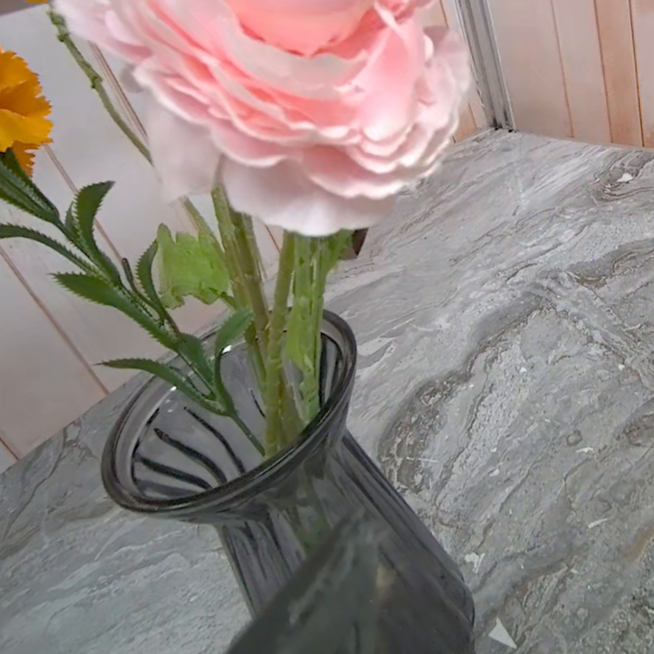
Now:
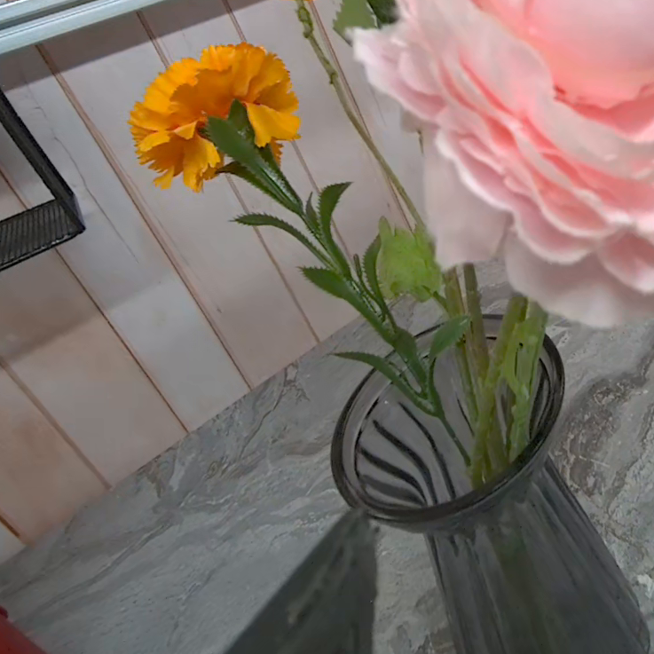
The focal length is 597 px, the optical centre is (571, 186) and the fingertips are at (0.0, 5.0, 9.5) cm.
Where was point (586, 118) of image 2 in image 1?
[272, 50]
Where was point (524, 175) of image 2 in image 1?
[226, 103]
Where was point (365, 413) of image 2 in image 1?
[144, 422]
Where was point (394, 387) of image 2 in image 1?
[179, 393]
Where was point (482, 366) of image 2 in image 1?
[267, 349]
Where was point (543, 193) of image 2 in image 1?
[244, 118]
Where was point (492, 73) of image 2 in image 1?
[182, 15]
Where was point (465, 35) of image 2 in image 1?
out of view
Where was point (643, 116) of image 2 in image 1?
[336, 57]
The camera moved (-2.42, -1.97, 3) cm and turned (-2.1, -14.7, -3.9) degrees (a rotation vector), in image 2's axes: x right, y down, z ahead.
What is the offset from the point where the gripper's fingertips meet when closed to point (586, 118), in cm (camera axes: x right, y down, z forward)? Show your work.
In image 1: (272, 50)
Lens distortion: small
Corrected for the turn = (272, 50) rotated by (2.1, 14.7, 3.9) degrees = (453, 26)
Disparity in x = 453 - 586 = -133 px
Pixels from centre = 453 - 571 = -118 px
Depth = (focal length * move right - pixels from centre * move ahead) / disparity = (597 * (-2.42) - (-118) * 3) / (-133) = (-1444.74 - (-354)) / (-133) = -1090.74 / (-133) = 8.2 cm
Right of the camera = (x - centre x) * depth / focal length = (586 - 571) * 8.2 / 597 = 0.2 cm
Down from the camera = (y - centre y) * depth / focal length = (118 - 186) * 8.2 / 597 = -0.9 cm
Offset = (right, down, depth) - fingertips = (0.2, -0.9, 8.2) - (0.0, 5.0, 9.5) = (0.2, -5.9, -1.3) cm
Is that point where the fingertips would close? no
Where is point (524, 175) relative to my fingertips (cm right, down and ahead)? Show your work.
In image 1: (226, 103)
Lens distortion: small
Corrected for the turn = (226, 103) rotated by (2.1, 14.7, 3.9) degrees = (412, 74)
Disparity in x = 412 - 524 = -112 px
Pixels from centre = 412 - 571 = -159 px
Depth = (focal length * move right - pixels from centre * move ahead) / disparity = (597 * (-2.42) - (-159) * 3) / (-112) = (-1444.74 - (-477)) / (-112) = -967.74 / (-112) = 8.6 cm
Right of the camera = (x - centre x) * depth / focal length = (524 - 571) * 8.6 / 597 = -0.7 cm
Down from the camera = (y - centre y) * depth / focal length = (175 - 186) * 8.6 / 597 = -0.2 cm
Offset = (right, down, depth) - fingertips = (-0.7, -0.2, 8.6) - (0.0, 5.0, 9.5) = (-0.7, -5.2, -0.9) cm
Is that point where the fingertips would close? no
